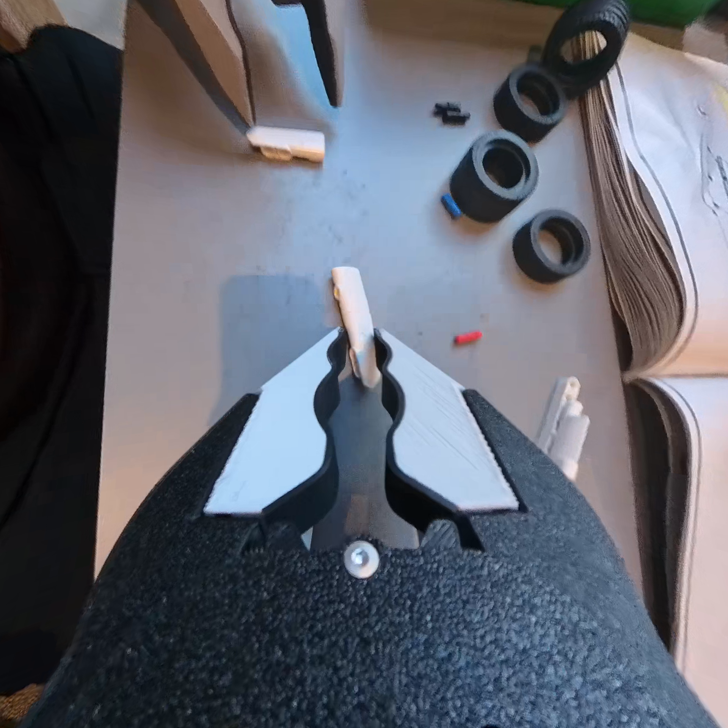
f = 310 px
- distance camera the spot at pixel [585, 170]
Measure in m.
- ~0.21 meters
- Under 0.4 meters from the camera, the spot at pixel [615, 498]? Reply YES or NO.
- YES
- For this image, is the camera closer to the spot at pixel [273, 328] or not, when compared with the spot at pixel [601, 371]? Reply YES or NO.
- YES
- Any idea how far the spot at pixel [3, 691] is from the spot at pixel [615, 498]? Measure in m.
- ~0.38 meters
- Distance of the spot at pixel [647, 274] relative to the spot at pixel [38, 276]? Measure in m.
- ~0.37 meters
